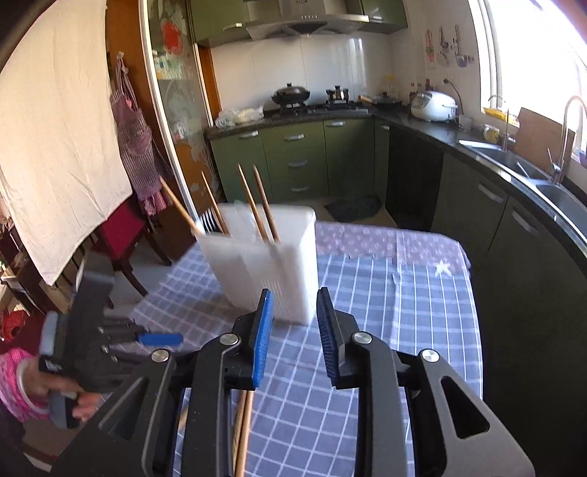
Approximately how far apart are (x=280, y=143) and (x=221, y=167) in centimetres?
51.1

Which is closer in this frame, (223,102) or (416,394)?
(416,394)

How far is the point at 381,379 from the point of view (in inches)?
2.12

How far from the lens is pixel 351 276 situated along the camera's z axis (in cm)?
37.1

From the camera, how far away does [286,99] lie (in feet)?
5.038

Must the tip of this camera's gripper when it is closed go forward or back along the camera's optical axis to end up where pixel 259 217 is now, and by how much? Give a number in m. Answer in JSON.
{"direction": "forward", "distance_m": 0.134}

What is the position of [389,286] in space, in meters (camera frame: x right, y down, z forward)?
(0.159, 0.072, 0.339)

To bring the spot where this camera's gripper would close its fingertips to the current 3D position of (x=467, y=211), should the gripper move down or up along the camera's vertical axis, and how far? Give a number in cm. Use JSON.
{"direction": "up", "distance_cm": 15.7}

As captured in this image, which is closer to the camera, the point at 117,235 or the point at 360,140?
the point at 117,235

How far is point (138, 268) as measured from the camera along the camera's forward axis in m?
1.609

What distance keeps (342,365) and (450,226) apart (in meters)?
1.034

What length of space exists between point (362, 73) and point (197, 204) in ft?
6.228

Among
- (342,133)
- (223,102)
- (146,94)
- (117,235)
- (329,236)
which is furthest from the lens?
(223,102)

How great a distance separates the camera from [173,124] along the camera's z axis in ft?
3.507

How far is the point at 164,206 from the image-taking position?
4.129 feet

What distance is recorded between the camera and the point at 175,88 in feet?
3.436

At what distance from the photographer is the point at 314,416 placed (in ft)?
0.671

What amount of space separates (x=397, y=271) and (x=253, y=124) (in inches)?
60.09

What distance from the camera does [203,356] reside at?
2.60 inches

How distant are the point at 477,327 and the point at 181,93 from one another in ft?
5.719

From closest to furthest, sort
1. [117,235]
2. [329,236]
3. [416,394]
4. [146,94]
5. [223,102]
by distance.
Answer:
[416,394] → [329,236] → [146,94] → [117,235] → [223,102]

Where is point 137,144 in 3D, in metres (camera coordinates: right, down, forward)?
(-0.837, -0.529, 0.934)

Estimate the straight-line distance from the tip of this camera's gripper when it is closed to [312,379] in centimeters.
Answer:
17.9

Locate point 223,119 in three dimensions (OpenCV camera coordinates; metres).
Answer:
(-0.568, -1.027, 1.635)

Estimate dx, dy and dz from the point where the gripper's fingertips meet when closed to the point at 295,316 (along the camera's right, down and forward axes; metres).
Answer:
(0.005, 0.066, 0.170)

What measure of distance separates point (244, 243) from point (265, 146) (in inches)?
61.45
